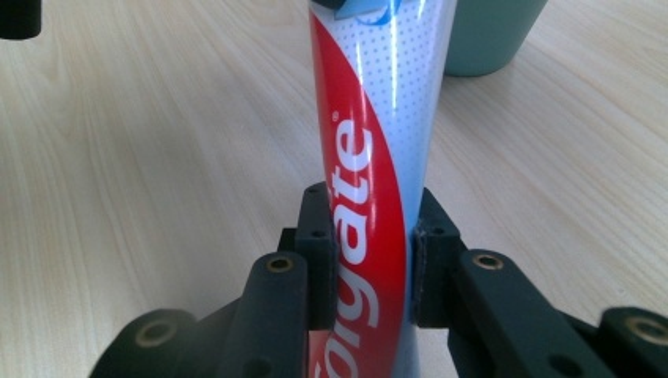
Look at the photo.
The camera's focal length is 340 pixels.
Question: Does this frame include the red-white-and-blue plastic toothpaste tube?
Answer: Yep.

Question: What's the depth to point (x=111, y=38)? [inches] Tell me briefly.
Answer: Depth: 12 in.

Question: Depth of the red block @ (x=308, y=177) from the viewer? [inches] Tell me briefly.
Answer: I don't see the red block anywhere in the frame.

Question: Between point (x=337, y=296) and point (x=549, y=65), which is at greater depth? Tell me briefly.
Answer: Point (x=549, y=65) is the more distant one.

